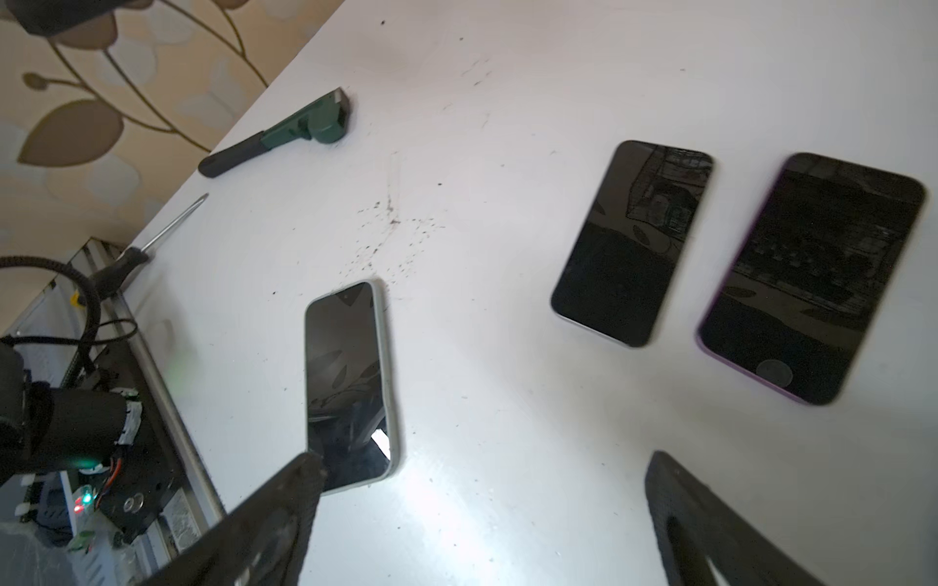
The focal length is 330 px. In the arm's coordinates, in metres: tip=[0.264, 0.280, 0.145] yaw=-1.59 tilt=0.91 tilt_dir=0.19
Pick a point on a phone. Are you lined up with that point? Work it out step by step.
Phone: pixel (786, 322)
Going straight down, the gripper lands at: (532, 453)
Gap right in the picture ≈ 0.156 m
Gap up in the picture ≈ 0.066 m
Picture right, in the arm's axes = (cos(yaw), sin(yaw)) = (cos(-1.59), sin(-1.59)) = (-0.019, -1.000)
Picture up, in the arm's axes = (-sin(yaw), cos(yaw)) = (1.000, -0.019)
Move = gap right × picture right + gap up × picture up = 0.156 × (-0.019, -1.000) + 0.066 × (1.000, -0.019) = (0.063, -0.157) m
Goal = tip + move = (0.264, 0.280) + (0.063, -0.157) = (0.327, 0.123) m
Length of the move = √(0.063² + (-0.157)²) = 0.169 m
Lined up (within 0.02 m)? 0.169 ≥ 0.02, so no
